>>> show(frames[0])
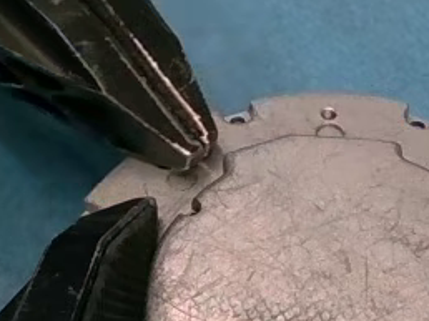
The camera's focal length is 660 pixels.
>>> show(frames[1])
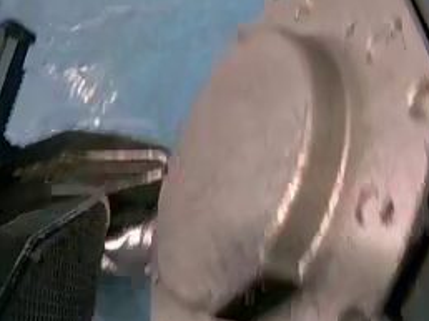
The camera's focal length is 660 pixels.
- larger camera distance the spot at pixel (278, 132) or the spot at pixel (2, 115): The spot at pixel (2, 115).
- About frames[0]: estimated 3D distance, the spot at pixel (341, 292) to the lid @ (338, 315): 0.4 cm.
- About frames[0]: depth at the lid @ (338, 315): 8.5 cm.
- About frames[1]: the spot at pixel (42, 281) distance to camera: 7.8 cm.
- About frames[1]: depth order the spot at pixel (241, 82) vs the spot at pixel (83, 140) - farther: The spot at pixel (83, 140).
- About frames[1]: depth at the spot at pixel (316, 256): 10.4 cm.
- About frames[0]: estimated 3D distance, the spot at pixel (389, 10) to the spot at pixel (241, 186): 11.1 cm.
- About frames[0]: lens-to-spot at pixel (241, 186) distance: 10.0 cm.
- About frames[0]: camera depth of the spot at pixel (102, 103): 10.6 cm.
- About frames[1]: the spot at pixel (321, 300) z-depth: 10.1 cm.
